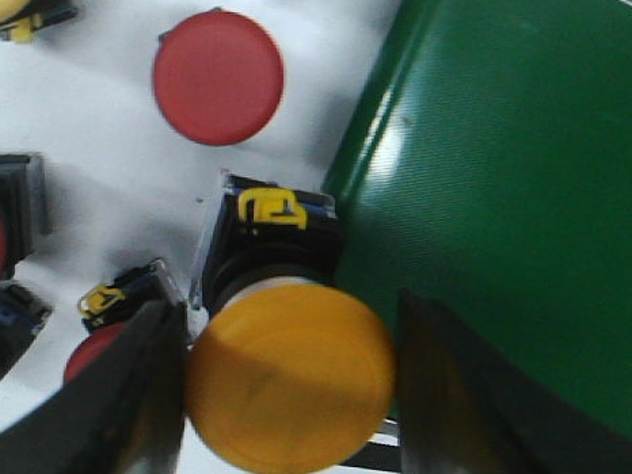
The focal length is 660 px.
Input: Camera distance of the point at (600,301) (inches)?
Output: Approximately 9.1in.
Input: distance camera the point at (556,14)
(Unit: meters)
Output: Depth: 0.203m.
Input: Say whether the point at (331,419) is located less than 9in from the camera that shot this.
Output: Yep
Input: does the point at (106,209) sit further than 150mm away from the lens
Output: Yep
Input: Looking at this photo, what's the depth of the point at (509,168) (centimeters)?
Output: It's roughly 21.4cm from the lens.
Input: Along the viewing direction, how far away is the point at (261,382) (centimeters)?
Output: It's roughly 11.8cm from the lens.
